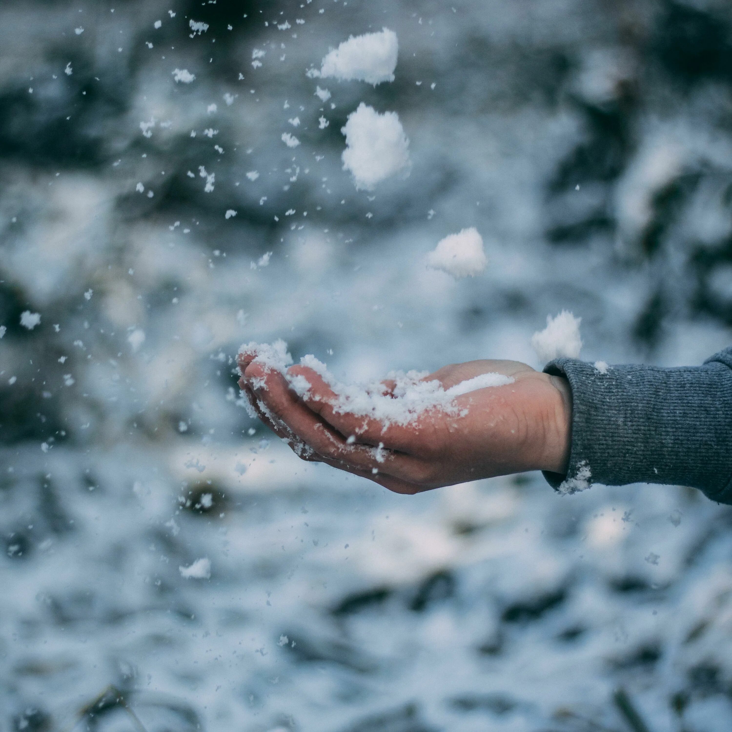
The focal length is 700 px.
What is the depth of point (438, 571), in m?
0.396
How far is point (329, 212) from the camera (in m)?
0.382
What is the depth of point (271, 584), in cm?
39.4
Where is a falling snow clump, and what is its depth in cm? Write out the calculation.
Pixel: (374, 146)
Opposite edges: (372, 107), (372, 189)
Size in pixels = 189 - 107 = 82 px
True size ≈ 4.5 cm
Distance from the camera = focal length × true size / size in pixels = 700 × 4.5 / 82 = 38.4 cm
